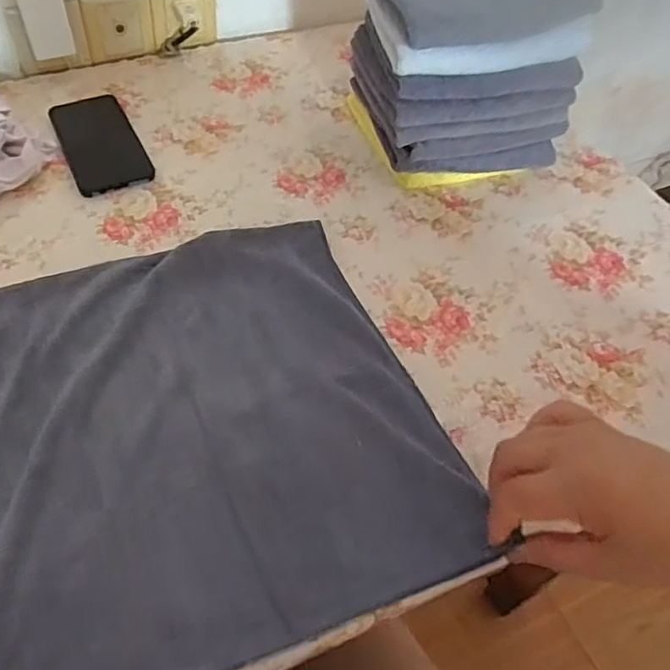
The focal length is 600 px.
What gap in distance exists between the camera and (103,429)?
42.8 cm

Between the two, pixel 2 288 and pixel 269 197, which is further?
pixel 269 197

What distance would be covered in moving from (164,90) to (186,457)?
478mm

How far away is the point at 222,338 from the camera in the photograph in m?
0.483

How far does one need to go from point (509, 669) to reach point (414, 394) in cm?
81.8

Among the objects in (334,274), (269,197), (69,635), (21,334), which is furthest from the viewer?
(269,197)

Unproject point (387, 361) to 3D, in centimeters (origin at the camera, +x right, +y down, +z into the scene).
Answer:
(4.0, 2.0, 48.8)

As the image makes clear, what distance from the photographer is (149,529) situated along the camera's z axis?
0.396 metres

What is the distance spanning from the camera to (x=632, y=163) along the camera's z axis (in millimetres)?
1576

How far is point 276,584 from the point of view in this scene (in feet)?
1.275

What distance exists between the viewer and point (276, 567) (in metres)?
0.395

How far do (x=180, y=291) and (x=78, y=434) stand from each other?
0.471 feet

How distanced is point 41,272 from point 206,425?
0.710 feet

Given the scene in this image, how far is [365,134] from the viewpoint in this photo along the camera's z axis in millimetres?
672

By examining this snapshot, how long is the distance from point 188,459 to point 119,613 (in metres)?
0.101

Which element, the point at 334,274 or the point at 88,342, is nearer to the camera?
the point at 88,342

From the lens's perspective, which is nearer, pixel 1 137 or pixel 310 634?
pixel 310 634

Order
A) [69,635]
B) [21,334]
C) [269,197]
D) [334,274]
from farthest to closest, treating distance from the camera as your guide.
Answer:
[269,197] → [334,274] → [21,334] → [69,635]

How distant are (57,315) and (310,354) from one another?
0.212 m

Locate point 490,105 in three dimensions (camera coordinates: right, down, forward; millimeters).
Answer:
(149, -223, 578)

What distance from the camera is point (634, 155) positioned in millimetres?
1539

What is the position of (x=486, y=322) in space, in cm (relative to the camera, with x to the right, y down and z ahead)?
(12.8, -1.3, 53.5)

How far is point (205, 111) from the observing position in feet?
2.205
